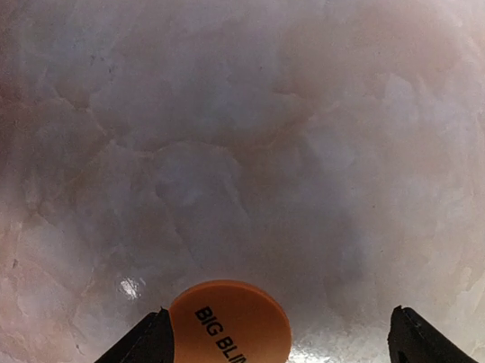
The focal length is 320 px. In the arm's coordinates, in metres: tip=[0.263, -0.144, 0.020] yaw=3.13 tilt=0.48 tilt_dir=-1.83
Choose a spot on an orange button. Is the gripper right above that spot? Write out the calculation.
Orange button: at (232, 332)
Spot straight below the gripper: (276, 316)
Error right in the picture ≈ -0.015 m
Error up in the picture ≈ -0.006 m
Picture right, in the arm's axes = (cos(yaw), sin(yaw)) = (cos(3.13), sin(3.13)) = (-1.000, 0.012)
Picture up, in the arm's axes = (-sin(yaw), cos(yaw)) = (-0.012, -1.000)
Move = error right * picture right + error up * picture up = -0.015 * (-1.000, 0.012) + (-0.006) * (-0.012, -1.000) = (0.015, 0.006) m
Goal = tip + move = (0.263, -0.144) + (0.015, 0.006) = (0.278, -0.138) m
Distance to move = sqrt(0.015^2 + 0.006^2) = 0.016 m
Lined up (within 0.02 m)? 0.016 < 0.02, so yes
